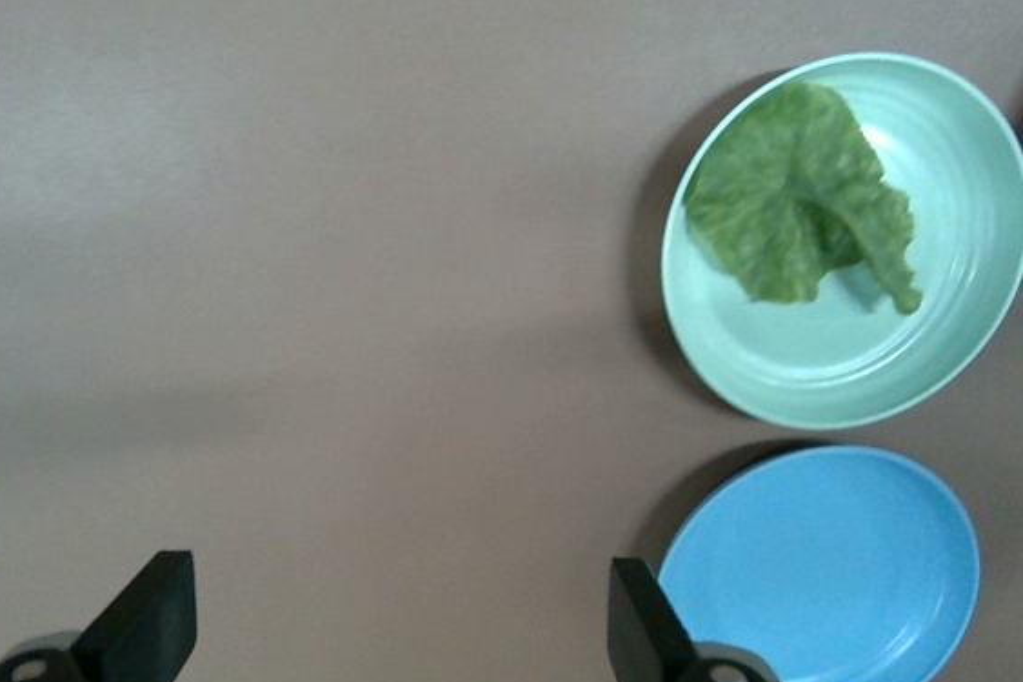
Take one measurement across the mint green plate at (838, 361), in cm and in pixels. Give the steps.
Actual span ≈ 19.5 cm
Edges: (842, 57), (842, 426)
Span in pixels = 426 − 57 = 369 px
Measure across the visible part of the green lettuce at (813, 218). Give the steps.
Actual span ≈ 9.3 cm
Edges: (729, 273), (882, 175)
Span in pixels = √((882 − 729)² + (273 − 175)²) = 182 px
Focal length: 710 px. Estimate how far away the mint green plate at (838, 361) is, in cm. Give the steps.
Distance = focal length × actual span / span in pixels = 710 × 19.5 / 369 = 37.5 cm
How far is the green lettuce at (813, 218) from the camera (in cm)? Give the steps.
Distance = focal length × actual span / span in pixels = 710 × 9.3 / 182 = 36.3 cm
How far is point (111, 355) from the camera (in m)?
0.389
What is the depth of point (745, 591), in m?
0.434
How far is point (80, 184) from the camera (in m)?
0.368
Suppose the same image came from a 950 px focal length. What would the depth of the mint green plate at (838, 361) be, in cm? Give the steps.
Distance = focal length × actual span / span in pixels = 950 × 19.5 / 369 = 50.2 cm
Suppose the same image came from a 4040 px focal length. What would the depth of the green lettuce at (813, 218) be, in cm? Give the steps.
Distance = focal length × actual span / span in pixels = 4040 × 9.3 / 182 = 206.4 cm
